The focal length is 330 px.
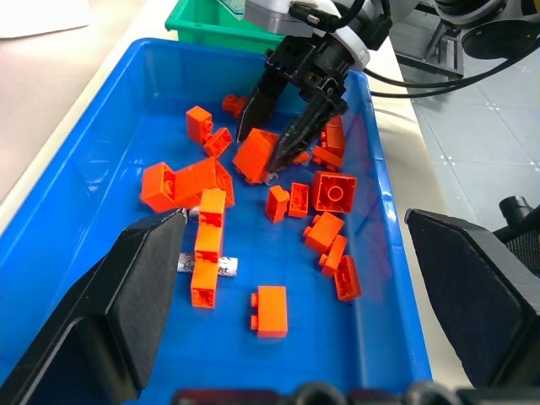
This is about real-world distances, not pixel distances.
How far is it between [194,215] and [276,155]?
3.13 inches

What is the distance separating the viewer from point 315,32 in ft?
0.826

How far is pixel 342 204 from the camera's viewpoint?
0.894ft

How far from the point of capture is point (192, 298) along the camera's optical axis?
0.212 meters

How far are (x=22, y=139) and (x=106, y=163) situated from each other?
99mm

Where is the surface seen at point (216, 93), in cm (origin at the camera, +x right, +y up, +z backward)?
(-5.5, 11.5, -35.0)

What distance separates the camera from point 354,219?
0.263 m

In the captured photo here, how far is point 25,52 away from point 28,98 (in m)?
0.094

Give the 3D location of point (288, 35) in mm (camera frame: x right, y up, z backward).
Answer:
(16, 134, -267)

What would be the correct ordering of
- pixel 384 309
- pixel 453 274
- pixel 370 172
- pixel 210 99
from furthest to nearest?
pixel 210 99, pixel 370 172, pixel 384 309, pixel 453 274

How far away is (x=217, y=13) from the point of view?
0.412 meters

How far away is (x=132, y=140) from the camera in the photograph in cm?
30.7

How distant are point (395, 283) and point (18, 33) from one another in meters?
0.479

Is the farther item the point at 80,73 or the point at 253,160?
the point at 80,73

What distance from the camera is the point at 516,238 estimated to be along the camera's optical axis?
551 millimetres

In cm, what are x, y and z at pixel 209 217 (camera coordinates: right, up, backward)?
(-3.6, -0.9, -20.7)

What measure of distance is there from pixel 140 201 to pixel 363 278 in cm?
18.0

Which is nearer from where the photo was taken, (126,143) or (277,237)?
(277,237)

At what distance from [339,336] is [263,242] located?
0.282ft

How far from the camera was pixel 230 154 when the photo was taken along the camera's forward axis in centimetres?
31.3

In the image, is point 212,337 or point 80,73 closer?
point 212,337

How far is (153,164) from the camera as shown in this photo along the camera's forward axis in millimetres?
294

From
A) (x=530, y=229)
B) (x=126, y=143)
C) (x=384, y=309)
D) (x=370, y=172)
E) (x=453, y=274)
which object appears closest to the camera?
(x=453, y=274)
